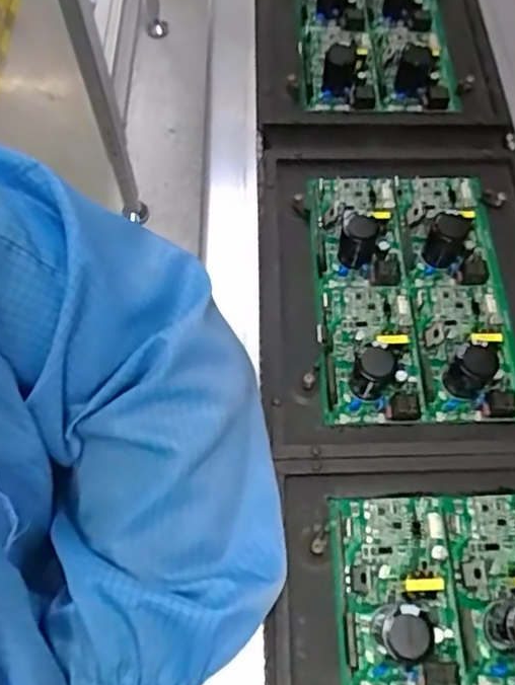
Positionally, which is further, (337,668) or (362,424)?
(362,424)

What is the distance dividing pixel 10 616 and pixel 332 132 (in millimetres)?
450

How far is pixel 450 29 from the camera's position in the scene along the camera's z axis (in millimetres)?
597

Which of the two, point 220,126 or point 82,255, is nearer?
point 82,255

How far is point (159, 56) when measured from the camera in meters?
1.619

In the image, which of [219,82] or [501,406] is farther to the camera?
[219,82]

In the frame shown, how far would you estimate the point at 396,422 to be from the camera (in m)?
0.441

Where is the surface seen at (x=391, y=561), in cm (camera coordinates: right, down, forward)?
(8.7, 14.0, 40.5)

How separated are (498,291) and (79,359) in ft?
1.090

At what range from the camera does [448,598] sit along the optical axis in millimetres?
397

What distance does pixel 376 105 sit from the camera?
56.6 cm

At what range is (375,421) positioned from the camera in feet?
1.455

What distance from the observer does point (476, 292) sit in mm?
480

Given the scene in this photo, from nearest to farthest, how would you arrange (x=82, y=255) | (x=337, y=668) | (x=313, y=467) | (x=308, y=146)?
(x=82, y=255) → (x=337, y=668) → (x=313, y=467) → (x=308, y=146)

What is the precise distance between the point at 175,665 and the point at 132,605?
4.5 cm

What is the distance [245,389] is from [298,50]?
372 millimetres

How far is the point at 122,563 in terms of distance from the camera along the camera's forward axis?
0.341 metres

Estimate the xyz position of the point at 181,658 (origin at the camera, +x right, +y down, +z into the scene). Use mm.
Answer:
(-39, 163, 338)

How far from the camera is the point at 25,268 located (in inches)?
11.52

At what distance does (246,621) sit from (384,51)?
1.674 feet

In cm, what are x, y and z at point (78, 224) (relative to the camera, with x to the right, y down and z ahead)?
(-9.0, -6.0, 30.8)

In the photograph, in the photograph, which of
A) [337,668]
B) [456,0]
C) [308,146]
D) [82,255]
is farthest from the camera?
[456,0]

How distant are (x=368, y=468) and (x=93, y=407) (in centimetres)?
18.8
